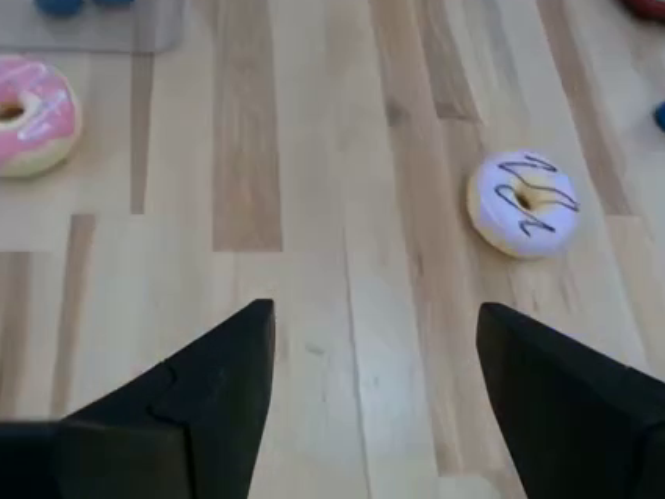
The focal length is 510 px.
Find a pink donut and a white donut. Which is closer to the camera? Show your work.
Pink donut: pixel (5, 107), depth ≈ 31.9 cm
White donut: pixel (523, 199), depth ≈ 38.2 cm
Comparison: 31.9 < 38.2
Closer: pink donut
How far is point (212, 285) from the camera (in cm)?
32.3
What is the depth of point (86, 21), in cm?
34.2
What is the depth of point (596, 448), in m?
0.066
